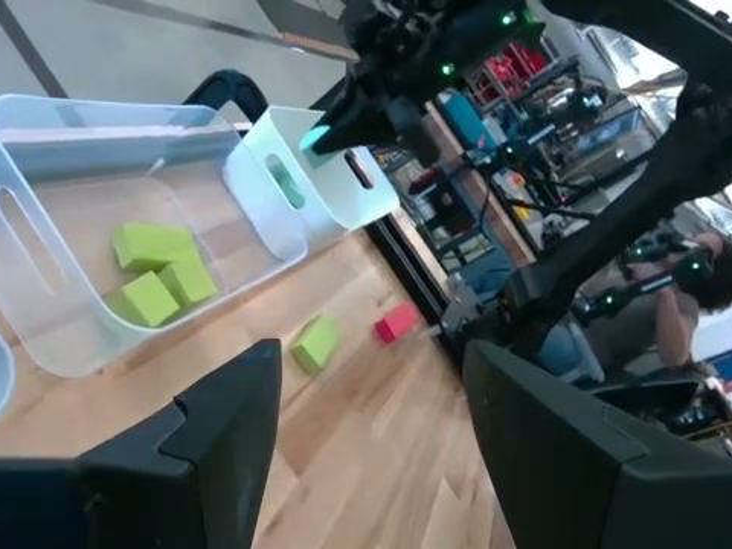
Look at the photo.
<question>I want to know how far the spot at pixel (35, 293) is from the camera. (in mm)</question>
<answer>Around 234 millimetres.</answer>
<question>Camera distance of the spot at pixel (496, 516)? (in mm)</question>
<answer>It's about 572 millimetres away.</answer>
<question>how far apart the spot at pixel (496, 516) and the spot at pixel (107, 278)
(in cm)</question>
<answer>Roughly 49.4 centimetres in a straight line.</answer>
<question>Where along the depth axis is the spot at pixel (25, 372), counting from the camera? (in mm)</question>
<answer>Estimated at 247 millimetres.</answer>
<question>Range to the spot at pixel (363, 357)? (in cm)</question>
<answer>Looks like 51.9 centimetres.</answer>
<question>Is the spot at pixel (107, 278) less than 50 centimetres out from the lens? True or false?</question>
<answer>True</answer>
